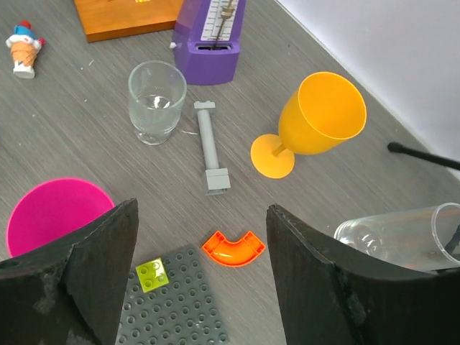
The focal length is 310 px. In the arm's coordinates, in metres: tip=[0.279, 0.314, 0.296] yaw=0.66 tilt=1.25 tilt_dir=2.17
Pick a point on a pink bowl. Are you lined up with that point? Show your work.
Pink bowl: pixel (67, 201)
Where the gripper would land, going straight down: (162, 260)
Gap right in the picture ≈ -0.096 m
Gap up in the picture ≈ 0.039 m
Picture right, in the arm's axes = (cos(yaw), sin(yaw)) = (cos(0.66), sin(0.66)) = (0.790, 0.613)
Picture up, in the arm's axes = (-sin(yaw), cos(yaw)) = (-0.613, 0.790)
Move = gap right × picture right + gap up × picture up = -0.096 × (0.790, 0.613) + 0.039 × (-0.613, 0.790) = (-0.100, -0.028) m
Goal = tip + move = (0.279, 0.314) + (-0.100, -0.028) = (0.179, 0.286) m
Distance to move = √((-0.100)² + (-0.028)²) = 0.104 m
Lined up (within 0.02 m)? 0.104 ≥ 0.02, so no
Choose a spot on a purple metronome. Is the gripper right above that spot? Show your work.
Purple metronome: pixel (205, 44)
Where the gripper would land, going straight down: (162, 260)
Gap right in the picture ≈ 0.043 m
Gap up in the picture ≈ 0.301 m
Picture right, in the arm's axes = (cos(yaw), sin(yaw)) = (cos(0.66), sin(0.66)) = (0.790, 0.613)
Picture up, in the arm's axes = (-sin(yaw), cos(yaw)) = (-0.613, 0.790)
Move = gap right × picture right + gap up × picture up = 0.043 × (0.790, 0.613) + 0.301 × (-0.613, 0.790) = (-0.151, 0.264) m
Goal = tip + move = (0.279, 0.314) + (-0.151, 0.264) = (0.128, 0.578) m
Distance to move = √((-0.151)² + 0.264²) = 0.304 m
Lined up (within 0.02 m)? 0.304 ≥ 0.02, so no
